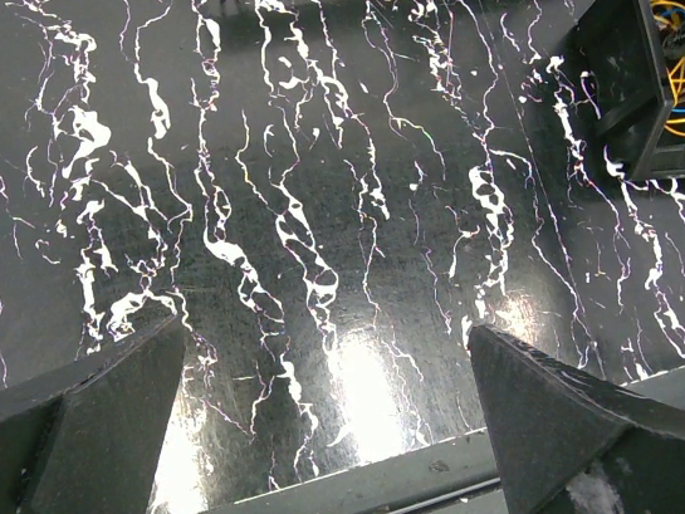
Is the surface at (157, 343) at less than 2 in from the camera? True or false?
false
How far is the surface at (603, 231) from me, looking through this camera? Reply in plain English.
Around 16.5 in.
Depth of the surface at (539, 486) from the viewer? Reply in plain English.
4.1 in, roughly.
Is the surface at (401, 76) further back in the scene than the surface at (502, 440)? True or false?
true
